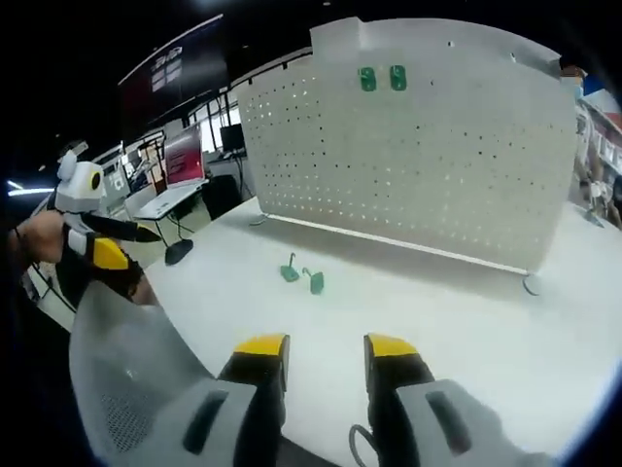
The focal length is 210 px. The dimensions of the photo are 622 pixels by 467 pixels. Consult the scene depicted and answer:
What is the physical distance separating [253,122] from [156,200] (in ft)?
1.988

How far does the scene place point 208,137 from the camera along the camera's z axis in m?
4.672

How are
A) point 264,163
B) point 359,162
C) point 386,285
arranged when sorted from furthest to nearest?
point 264,163 > point 359,162 > point 386,285

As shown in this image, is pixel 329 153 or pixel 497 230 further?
pixel 329 153

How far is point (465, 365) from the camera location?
0.173 meters

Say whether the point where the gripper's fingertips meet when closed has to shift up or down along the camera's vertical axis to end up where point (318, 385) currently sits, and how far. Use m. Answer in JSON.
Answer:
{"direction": "down", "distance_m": 0.114}

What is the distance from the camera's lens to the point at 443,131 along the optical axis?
0.795 feet

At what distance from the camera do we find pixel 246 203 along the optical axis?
0.713m

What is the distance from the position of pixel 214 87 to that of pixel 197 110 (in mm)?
6602

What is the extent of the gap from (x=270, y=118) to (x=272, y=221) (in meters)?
0.277

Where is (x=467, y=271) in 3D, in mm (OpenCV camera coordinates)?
(262, 60, 304)

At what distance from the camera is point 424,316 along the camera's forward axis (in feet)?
0.828

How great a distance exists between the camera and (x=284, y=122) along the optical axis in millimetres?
383

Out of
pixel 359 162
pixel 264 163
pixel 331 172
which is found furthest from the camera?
pixel 264 163

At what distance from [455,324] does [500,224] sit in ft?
0.618

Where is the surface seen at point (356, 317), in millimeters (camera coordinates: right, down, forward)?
(46, 111, 272)

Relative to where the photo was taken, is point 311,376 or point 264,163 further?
point 264,163

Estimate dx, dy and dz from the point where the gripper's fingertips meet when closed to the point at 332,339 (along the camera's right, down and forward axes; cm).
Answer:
(0.1, 7.6, 12.0)

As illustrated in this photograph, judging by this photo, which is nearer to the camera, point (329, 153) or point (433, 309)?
point (433, 309)

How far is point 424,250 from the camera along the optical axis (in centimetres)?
37.2

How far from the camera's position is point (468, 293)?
266mm

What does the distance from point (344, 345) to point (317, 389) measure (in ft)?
0.224

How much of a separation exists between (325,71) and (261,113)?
189mm

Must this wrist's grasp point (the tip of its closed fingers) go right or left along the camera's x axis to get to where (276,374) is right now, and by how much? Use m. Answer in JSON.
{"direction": "left", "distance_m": 0.029}

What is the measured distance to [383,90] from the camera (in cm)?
25.5

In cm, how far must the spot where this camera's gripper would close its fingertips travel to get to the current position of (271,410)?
8.2

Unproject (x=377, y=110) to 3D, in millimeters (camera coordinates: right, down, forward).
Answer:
(88, -209, 280)
